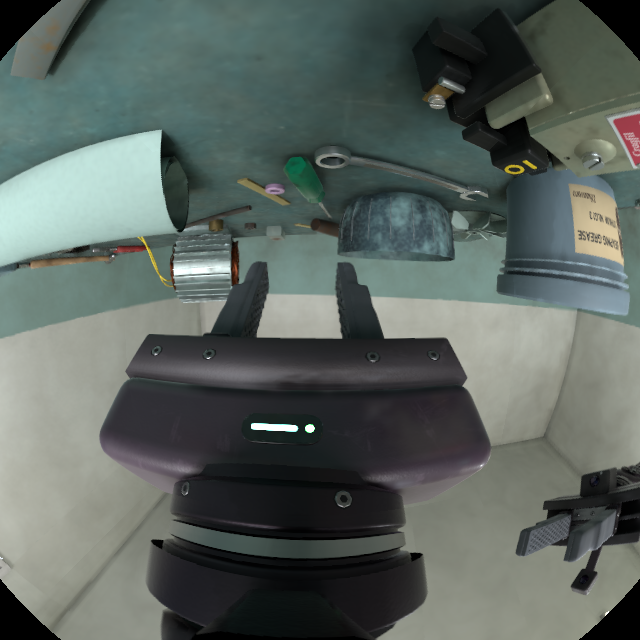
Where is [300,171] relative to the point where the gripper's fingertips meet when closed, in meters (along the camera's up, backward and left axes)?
(0.082, -0.002, 0.003)

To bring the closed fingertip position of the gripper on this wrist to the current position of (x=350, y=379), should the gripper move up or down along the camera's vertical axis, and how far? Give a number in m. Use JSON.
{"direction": "down", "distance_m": 0.046}

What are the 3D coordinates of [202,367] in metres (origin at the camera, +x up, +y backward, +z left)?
(-0.014, -0.067, 0.035)

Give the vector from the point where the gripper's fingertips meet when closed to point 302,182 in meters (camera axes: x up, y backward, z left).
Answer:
(0.080, -0.016, 0.002)

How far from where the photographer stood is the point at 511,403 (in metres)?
2.05

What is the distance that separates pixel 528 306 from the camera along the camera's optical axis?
1854mm

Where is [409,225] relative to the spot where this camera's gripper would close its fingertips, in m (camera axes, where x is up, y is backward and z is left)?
(0.064, -0.062, -0.100)

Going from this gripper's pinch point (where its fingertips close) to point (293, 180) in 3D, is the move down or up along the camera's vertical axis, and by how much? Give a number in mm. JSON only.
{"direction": "up", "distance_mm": 79}

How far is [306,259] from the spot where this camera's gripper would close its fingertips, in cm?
199.3

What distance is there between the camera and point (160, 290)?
1720mm

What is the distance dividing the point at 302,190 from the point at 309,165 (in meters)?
0.03

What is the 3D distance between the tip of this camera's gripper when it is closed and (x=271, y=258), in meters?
2.08

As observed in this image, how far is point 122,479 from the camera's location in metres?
1.12

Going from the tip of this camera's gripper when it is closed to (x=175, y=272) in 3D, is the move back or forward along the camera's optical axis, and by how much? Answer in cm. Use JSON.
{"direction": "forward", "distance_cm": 26.9}

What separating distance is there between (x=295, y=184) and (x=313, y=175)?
0.02 m

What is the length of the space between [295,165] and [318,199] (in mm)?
71

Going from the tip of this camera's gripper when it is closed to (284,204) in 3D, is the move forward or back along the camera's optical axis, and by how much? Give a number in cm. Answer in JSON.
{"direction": "forward", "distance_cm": 13.7}

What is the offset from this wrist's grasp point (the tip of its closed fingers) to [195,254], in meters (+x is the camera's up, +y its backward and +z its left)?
(0.099, -0.273, 0.233)

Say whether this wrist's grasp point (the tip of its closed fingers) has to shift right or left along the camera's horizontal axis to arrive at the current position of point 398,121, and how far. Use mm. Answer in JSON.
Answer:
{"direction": "right", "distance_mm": 58}

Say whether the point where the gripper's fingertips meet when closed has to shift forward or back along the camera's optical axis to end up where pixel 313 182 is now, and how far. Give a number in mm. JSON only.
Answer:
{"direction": "forward", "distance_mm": 27}
